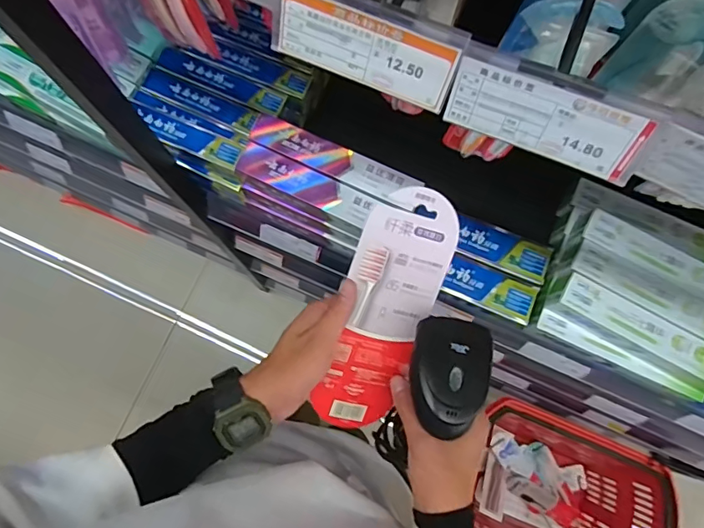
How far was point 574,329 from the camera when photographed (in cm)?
64.7

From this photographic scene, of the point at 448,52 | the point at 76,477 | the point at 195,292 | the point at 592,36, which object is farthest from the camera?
the point at 195,292

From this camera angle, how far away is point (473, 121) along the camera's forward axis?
0.274 meters

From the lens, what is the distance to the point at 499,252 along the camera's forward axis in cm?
67.5

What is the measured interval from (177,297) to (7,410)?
2.315 feet

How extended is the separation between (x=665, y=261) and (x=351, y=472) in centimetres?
45.7

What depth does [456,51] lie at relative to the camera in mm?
248

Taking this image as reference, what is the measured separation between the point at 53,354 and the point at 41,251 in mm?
409

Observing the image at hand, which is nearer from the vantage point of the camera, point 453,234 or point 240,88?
point 453,234

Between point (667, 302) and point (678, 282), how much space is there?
0.031 metres

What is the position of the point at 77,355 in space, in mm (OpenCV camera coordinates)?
(-1085, 361, 1968)

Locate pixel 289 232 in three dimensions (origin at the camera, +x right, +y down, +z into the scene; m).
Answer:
(-0.088, -0.044, 0.706)

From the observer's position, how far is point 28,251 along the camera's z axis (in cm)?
173.4

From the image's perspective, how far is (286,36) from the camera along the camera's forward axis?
0.897 feet

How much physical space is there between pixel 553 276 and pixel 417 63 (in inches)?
19.33

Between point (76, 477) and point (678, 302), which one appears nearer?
point (76, 477)

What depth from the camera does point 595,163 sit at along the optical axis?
260mm

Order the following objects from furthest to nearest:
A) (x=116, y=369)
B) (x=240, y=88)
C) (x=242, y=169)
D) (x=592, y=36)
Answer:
(x=116, y=369), (x=240, y=88), (x=242, y=169), (x=592, y=36)

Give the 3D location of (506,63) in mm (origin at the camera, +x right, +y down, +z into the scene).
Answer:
(75, -97, 245)

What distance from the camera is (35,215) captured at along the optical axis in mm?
1684

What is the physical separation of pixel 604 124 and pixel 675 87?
0.151 meters

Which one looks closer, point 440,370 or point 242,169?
point 440,370

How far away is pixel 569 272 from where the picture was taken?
0.623 m
